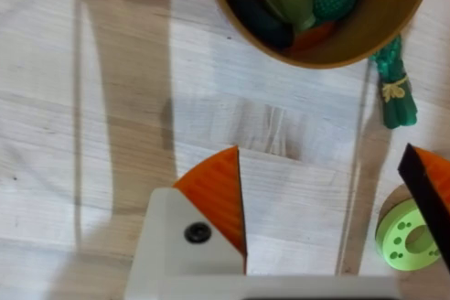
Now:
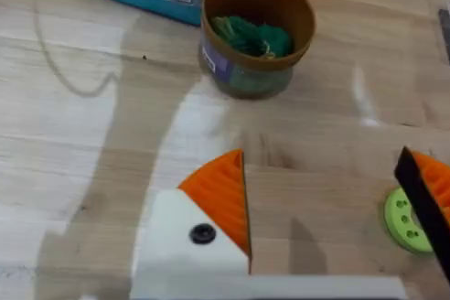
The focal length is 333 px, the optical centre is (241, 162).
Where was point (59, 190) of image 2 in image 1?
out of view
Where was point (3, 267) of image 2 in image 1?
out of view
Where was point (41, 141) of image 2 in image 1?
out of view
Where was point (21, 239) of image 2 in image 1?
out of view
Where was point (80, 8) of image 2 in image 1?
out of view
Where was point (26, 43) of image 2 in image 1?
out of view
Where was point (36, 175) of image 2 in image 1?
out of view
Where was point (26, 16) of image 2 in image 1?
out of view
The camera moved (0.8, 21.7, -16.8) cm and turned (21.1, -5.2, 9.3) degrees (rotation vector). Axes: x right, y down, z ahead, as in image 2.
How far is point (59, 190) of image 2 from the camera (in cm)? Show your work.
Match in image 1: out of view, so can't triangulate
Depth by eye ≈ 34.2 cm
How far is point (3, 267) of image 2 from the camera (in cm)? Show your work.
Match in image 1: out of view, so can't triangulate
Depth by eye ≈ 31.0 cm
